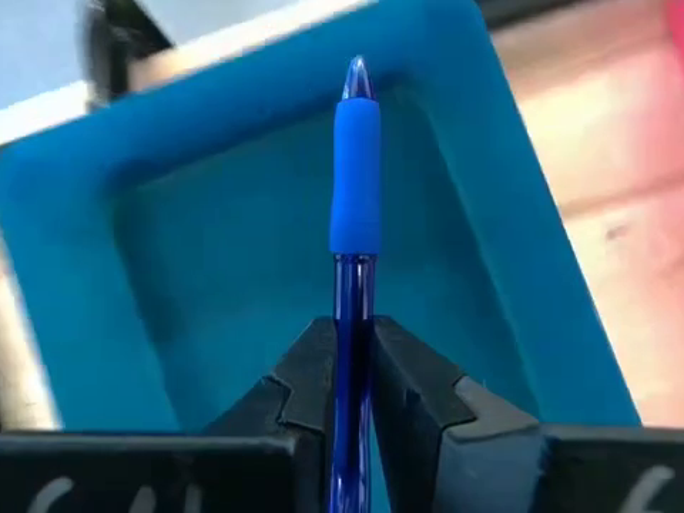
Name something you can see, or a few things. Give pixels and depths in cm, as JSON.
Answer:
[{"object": "blue pen", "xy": [354, 187], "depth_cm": 10.3}]

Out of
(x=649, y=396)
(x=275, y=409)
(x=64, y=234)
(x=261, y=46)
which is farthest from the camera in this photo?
(x=649, y=396)

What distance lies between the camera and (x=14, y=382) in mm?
225

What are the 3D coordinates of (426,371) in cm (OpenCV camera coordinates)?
(1.4, 1.9, 7.8)

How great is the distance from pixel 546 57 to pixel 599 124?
0.040 meters

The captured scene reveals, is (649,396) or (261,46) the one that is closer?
(261,46)

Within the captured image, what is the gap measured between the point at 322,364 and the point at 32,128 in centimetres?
23.2

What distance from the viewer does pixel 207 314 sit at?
0.222 metres

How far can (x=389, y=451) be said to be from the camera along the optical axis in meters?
0.081

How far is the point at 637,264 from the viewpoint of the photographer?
22.0 centimetres

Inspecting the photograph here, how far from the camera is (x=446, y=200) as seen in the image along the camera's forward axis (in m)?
0.220

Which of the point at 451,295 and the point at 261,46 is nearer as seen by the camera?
the point at 261,46

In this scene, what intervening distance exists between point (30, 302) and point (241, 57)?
0.389 ft

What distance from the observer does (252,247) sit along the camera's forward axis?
8.76 inches

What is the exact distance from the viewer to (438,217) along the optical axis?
0.220 m

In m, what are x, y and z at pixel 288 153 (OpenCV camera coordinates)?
(-0.026, -0.050, 0.224)

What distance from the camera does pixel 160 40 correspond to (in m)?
0.232

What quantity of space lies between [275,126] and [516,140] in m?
0.113
